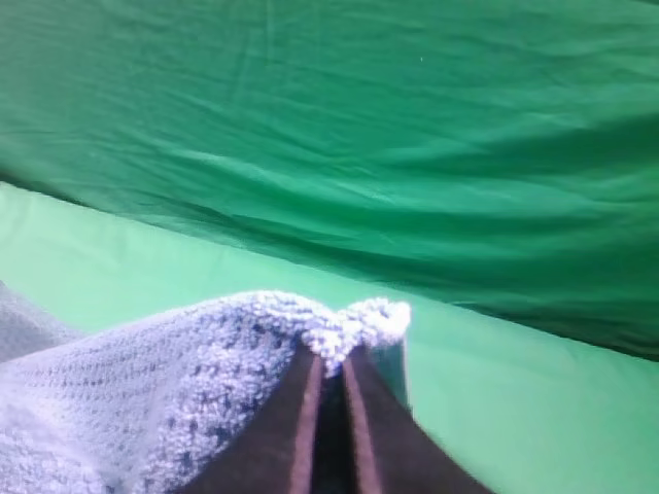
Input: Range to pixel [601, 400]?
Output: 43.9 cm
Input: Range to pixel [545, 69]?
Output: 31.9 cm
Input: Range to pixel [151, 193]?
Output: 56.7 cm
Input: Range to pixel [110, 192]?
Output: 57.6 cm
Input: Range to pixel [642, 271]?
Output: 42.1 cm
